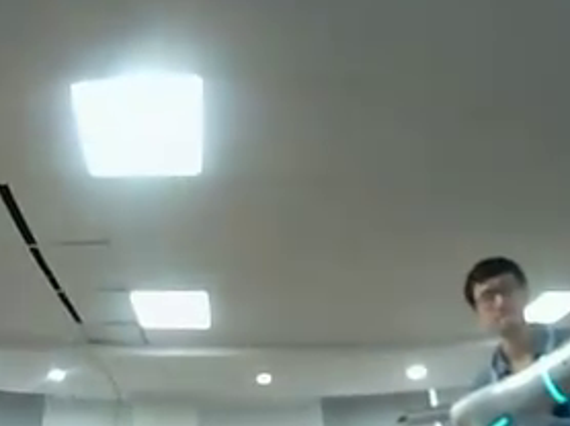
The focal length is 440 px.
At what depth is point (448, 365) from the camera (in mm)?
4681

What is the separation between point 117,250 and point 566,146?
111.08 inches

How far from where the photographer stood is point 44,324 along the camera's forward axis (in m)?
3.32

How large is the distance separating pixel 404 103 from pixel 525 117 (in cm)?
68.4

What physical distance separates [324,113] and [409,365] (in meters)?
3.58

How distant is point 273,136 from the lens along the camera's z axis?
6.794ft

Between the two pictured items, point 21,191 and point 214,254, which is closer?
point 21,191

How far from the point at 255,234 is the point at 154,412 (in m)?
3.46

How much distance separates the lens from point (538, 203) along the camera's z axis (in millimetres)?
2556

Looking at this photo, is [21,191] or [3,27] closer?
[3,27]

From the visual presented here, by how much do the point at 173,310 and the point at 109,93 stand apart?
201.2 centimetres

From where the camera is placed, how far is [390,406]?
5191mm

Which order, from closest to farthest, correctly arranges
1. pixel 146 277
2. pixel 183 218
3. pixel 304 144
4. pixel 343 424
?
pixel 304 144 < pixel 183 218 < pixel 146 277 < pixel 343 424

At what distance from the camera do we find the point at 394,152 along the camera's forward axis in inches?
86.07

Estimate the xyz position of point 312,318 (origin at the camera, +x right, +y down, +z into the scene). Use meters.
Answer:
(0.234, 0.895, 3.612)

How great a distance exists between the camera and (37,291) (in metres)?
2.92

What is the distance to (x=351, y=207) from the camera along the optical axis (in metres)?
2.52

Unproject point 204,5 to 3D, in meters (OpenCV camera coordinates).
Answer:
(-0.309, -0.803, 1.506)

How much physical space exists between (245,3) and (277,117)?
0.60 metres

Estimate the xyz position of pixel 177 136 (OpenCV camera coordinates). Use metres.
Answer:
(-0.497, -0.367, 1.964)

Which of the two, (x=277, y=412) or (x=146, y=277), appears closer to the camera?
(x=146, y=277)

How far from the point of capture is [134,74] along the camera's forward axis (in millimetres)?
1715

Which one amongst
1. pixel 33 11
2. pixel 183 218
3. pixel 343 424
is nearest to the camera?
pixel 33 11
